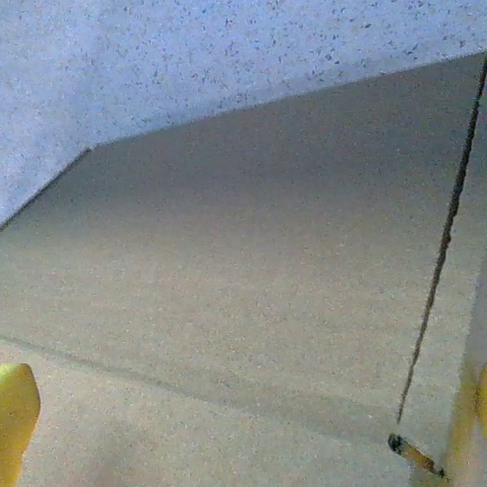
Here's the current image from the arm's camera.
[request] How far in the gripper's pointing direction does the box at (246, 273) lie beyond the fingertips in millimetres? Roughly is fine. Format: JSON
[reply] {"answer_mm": 55}
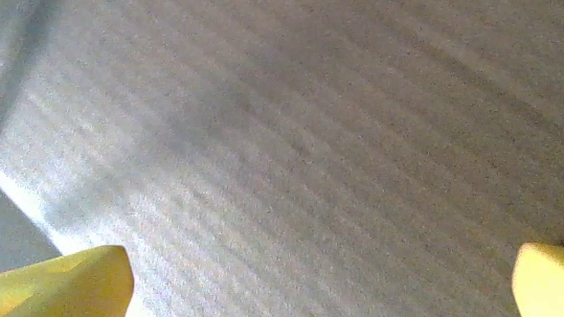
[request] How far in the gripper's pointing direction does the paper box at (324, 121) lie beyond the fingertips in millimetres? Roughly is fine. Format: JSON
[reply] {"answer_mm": 31}
